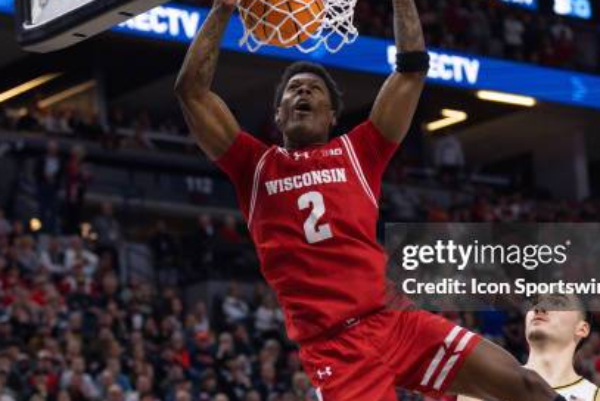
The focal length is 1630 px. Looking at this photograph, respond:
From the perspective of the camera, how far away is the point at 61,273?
1956 centimetres

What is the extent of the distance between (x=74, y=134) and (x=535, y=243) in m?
7.31

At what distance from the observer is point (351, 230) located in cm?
621

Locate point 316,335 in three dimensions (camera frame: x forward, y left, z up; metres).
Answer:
(6.16, -0.06, -0.51)

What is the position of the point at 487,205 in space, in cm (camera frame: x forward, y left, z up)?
(2709, -310, -9)

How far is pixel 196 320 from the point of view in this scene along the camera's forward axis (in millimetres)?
19599

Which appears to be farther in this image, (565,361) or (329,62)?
(329,62)

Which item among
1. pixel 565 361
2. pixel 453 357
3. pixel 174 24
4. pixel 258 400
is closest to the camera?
pixel 453 357

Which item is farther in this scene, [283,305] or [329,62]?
[329,62]

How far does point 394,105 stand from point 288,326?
952 mm

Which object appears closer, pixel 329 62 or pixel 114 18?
pixel 114 18

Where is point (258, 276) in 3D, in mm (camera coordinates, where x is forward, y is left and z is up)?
(24155, 609, -1120)

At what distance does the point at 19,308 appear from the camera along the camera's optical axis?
17018 millimetres

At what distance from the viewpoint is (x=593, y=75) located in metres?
29.7

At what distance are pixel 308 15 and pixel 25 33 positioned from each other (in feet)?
3.82

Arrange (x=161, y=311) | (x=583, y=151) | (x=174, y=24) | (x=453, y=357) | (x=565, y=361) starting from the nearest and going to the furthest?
(x=453, y=357), (x=565, y=361), (x=161, y=311), (x=174, y=24), (x=583, y=151)

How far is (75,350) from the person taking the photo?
16.1m

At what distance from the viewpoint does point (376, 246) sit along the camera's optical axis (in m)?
6.30

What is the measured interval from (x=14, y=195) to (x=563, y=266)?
7.76 m

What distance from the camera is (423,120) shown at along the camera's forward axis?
3169 cm

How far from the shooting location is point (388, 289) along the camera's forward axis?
638 centimetres

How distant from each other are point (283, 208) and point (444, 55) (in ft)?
69.3

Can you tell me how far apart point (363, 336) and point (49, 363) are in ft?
33.0
